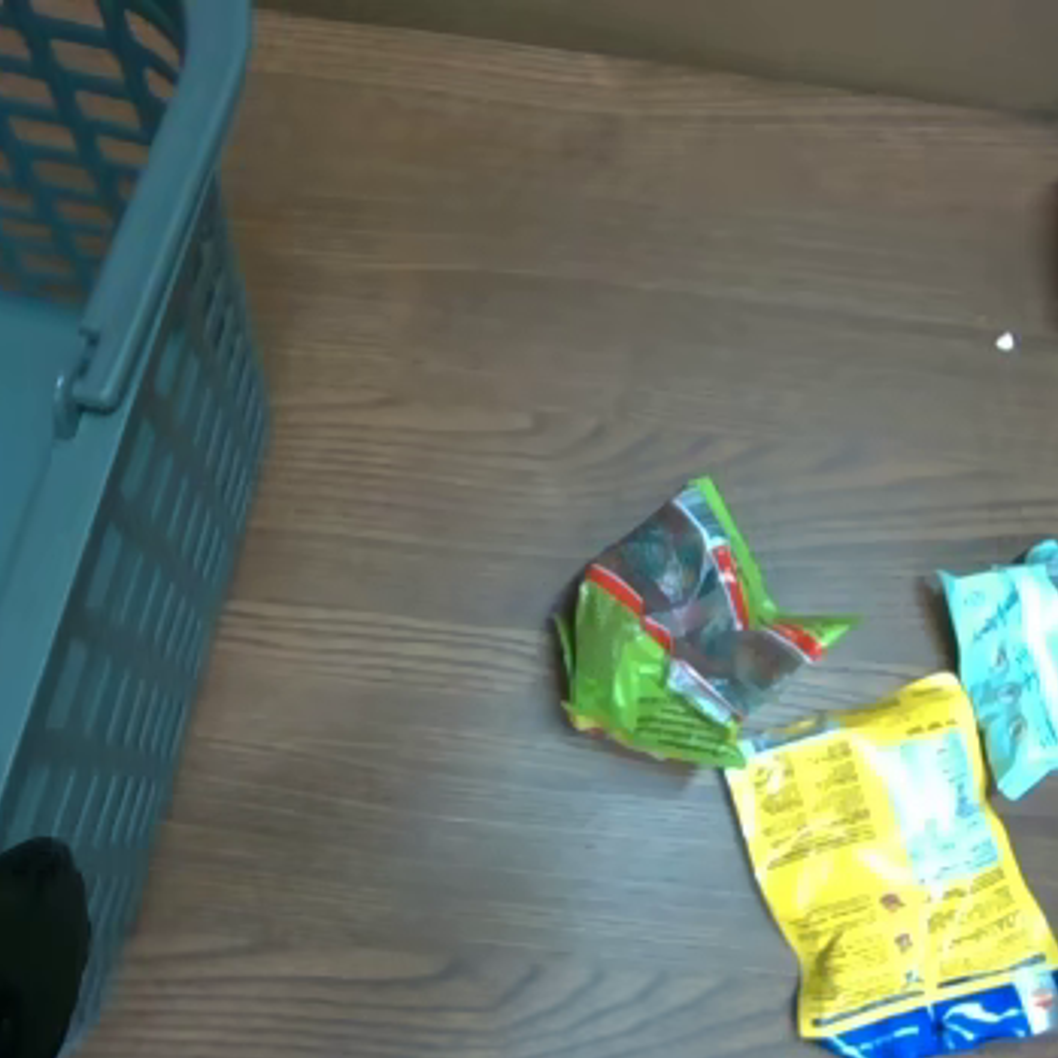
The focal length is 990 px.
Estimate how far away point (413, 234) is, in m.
0.58
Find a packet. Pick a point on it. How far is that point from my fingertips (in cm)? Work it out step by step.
Where the fingertips would meet: at (580, 896), depth ≈ 9.5 cm
Packet: at (904, 910), depth ≈ 47.7 cm
Ahead = object depth - fingertip depth = 47.7 - 9.5 = 38.2 cm
Right of the fingertips ≈ 15.4 cm
Down from the fingertips ≈ 14.3 cm
Straight-line distance = √(ahead² + right² + down²) = √(38.2² + 15.4² + 14.3²) = 43.6 cm
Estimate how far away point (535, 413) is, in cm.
55.4
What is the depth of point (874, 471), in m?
0.56
